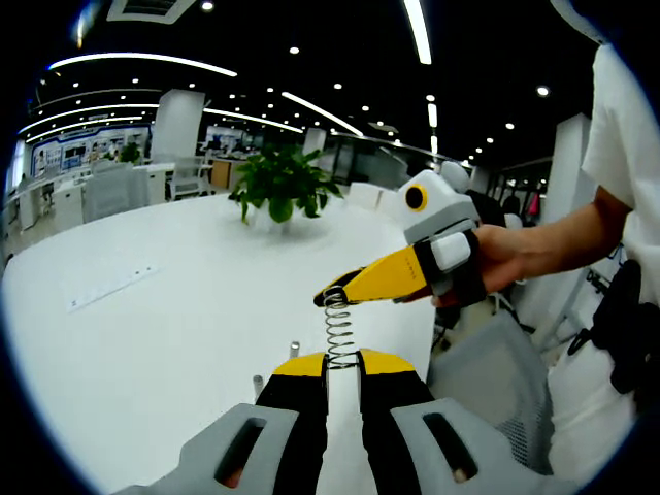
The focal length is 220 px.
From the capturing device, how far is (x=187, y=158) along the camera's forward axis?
2228 mm

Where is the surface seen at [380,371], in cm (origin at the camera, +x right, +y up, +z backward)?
(1.8, -5.1, -8.2)

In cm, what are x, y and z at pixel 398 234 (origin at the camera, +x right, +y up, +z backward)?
(30.0, 8.4, -107.2)

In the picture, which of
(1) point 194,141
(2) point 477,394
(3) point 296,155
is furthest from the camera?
(1) point 194,141

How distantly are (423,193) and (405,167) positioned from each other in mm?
5926

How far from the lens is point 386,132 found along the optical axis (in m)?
5.412

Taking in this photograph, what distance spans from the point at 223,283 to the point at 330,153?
588.6 cm

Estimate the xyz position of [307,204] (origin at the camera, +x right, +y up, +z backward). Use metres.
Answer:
(-0.106, 0.158, -0.728)

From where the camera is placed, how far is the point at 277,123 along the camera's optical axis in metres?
5.411

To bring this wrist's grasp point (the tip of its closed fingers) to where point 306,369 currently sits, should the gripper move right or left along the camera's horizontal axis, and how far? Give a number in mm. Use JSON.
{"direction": "left", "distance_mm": 18}

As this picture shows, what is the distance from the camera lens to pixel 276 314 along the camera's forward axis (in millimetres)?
386

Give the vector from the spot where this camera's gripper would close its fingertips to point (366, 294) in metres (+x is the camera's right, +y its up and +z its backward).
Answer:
(0.013, 0.033, -0.010)

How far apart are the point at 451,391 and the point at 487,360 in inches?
2.89

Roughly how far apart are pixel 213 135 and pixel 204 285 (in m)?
6.323

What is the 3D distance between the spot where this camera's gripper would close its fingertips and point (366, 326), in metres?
0.310

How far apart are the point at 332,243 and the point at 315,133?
5.801 meters

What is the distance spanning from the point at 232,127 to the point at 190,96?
173.6cm

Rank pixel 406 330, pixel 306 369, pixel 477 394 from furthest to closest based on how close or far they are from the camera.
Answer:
pixel 406 330 → pixel 477 394 → pixel 306 369

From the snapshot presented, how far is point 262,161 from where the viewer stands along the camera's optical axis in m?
0.639

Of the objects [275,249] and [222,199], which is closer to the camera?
[275,249]

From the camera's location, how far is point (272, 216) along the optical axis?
2.145 feet

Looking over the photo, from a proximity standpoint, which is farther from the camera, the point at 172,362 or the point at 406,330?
the point at 406,330

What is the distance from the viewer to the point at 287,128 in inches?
217.56

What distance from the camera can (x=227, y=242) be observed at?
0.598 m

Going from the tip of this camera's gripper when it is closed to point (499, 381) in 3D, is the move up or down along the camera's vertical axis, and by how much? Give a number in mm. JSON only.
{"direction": "down", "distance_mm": 116}

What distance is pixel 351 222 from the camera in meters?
1.091

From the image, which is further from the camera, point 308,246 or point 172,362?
point 308,246
